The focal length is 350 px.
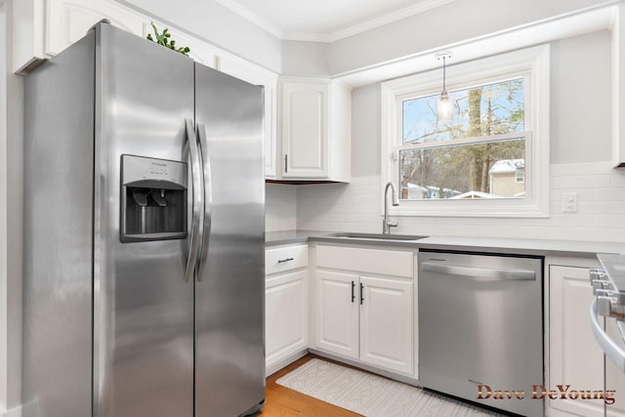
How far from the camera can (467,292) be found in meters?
1.96

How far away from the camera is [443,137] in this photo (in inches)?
110

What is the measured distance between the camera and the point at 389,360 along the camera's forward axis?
7.41 feet

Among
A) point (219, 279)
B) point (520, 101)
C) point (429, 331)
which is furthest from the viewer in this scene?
point (520, 101)

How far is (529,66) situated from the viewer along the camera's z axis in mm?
2404

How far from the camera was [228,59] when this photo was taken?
247 centimetres

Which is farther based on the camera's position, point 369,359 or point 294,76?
point 294,76

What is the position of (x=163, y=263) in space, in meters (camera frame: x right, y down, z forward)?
(-0.62, 0.23, 1.46)

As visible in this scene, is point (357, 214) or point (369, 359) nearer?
point (369, 359)

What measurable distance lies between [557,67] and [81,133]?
274 cm

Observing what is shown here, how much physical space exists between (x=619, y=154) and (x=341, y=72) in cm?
190

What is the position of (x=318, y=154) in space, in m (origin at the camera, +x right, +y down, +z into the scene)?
(0.05, -0.44, 2.90)

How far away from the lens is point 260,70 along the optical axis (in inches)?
106

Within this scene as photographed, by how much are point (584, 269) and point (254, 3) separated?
2.58m

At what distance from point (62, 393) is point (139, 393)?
35 centimetres

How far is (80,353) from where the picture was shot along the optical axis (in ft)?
4.40

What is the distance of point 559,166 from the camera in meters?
2.30

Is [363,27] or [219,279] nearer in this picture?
[219,279]

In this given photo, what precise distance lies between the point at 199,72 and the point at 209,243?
0.79 m

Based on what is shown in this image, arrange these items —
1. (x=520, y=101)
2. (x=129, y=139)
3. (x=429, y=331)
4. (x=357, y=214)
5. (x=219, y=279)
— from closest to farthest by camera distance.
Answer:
(x=129, y=139)
(x=219, y=279)
(x=429, y=331)
(x=520, y=101)
(x=357, y=214)

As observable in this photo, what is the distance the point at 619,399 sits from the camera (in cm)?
127

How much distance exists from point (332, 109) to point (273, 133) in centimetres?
54

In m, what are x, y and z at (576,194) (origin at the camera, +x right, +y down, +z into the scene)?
(1.67, -0.09, 2.23)
